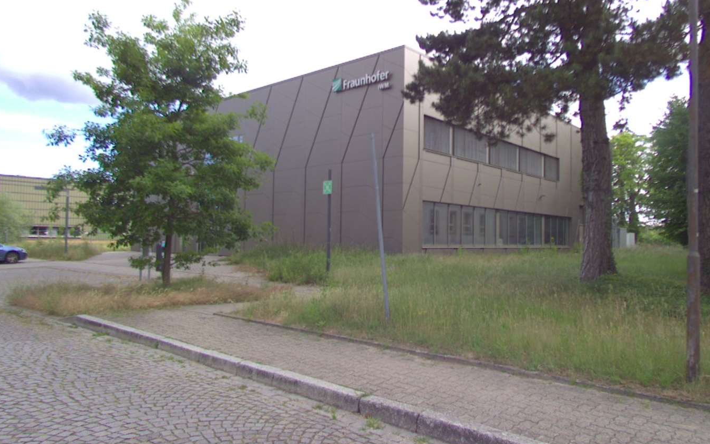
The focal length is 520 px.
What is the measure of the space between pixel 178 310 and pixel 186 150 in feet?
16.0

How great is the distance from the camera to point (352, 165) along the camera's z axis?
25.9 metres

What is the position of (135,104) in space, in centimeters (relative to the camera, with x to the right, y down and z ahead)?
(-466, -243, 1135)

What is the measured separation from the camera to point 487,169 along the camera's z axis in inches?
1158

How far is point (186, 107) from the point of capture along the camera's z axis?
14.0 m

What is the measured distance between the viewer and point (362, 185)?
25.4 meters

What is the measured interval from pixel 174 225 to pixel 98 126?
300 cm

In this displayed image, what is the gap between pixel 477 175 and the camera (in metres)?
28.3

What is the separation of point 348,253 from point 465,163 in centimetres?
994

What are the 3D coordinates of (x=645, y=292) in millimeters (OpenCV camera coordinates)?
(5790, 1363, 10223)

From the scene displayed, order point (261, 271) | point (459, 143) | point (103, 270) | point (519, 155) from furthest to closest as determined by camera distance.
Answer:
point (519, 155)
point (459, 143)
point (103, 270)
point (261, 271)

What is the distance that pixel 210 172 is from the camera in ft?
40.8

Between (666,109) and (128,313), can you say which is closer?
(128,313)

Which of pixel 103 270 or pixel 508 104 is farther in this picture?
pixel 103 270

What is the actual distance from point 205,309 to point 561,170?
106ft

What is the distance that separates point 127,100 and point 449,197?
708 inches

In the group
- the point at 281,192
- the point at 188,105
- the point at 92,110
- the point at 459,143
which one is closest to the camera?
the point at 92,110

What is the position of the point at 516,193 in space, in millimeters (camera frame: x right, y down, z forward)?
(9941, -1727, 31817)

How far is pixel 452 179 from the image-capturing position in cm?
2663

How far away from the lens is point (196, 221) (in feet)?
44.6

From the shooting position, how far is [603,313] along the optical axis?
7.77 meters

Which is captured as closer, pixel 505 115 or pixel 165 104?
pixel 505 115

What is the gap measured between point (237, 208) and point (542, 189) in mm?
26922
